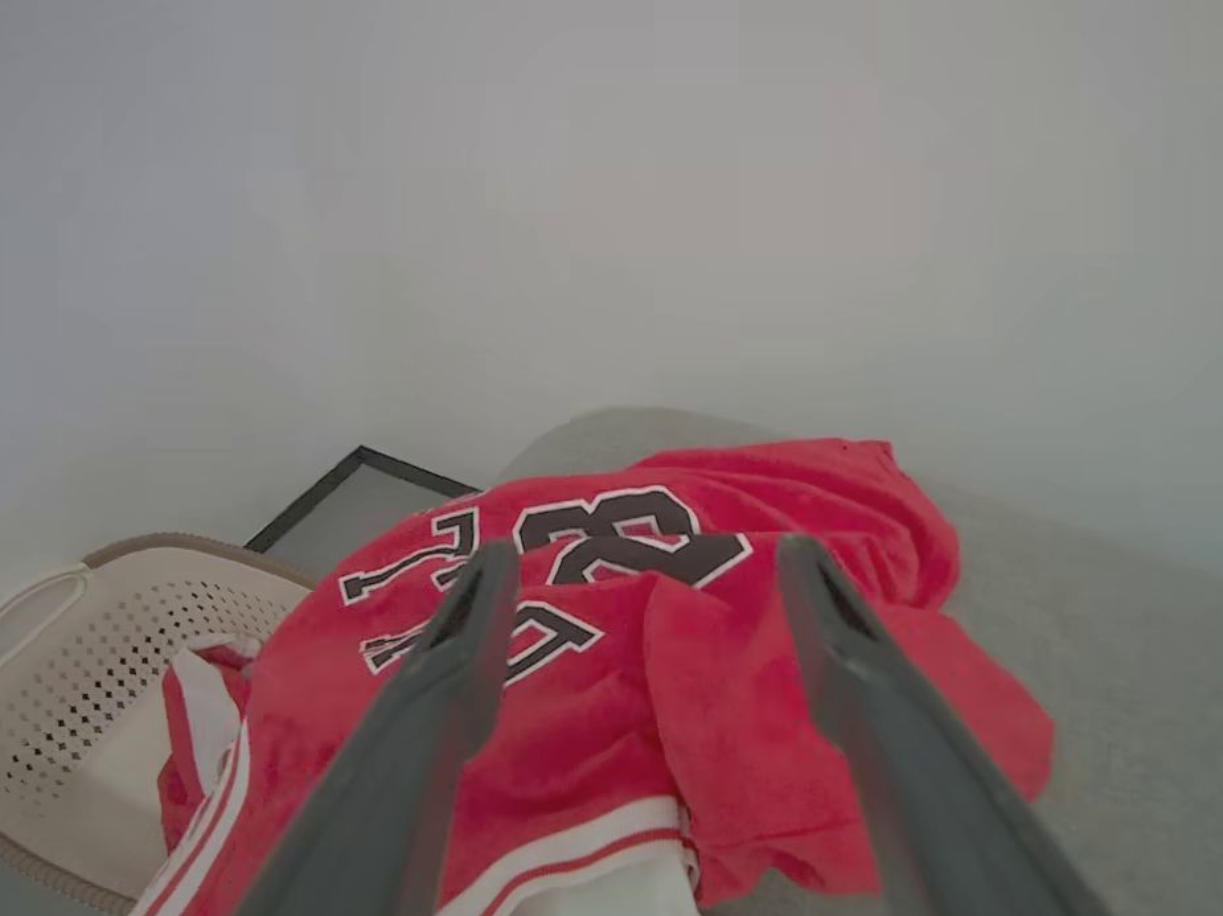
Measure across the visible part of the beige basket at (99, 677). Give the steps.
Real size ≈ 25.5 cm
Edge pixels: (3, 856), (177, 534)
Size in pixels = √((177 − 3)² + (856 − 534)²) = 366 px
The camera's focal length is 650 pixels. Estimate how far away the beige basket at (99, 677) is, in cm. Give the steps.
Depth = focal length × real size ÷ size in pixels = 650 × 25.5 ÷ 366 = 45.3 cm
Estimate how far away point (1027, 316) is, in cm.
39.4
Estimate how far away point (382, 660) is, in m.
0.25
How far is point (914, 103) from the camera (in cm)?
35.2
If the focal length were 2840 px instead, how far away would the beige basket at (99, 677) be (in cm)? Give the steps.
Depth = focal length × real size ÷ size in pixels = 2840 × 25.5 ÷ 366 = 197.9 cm
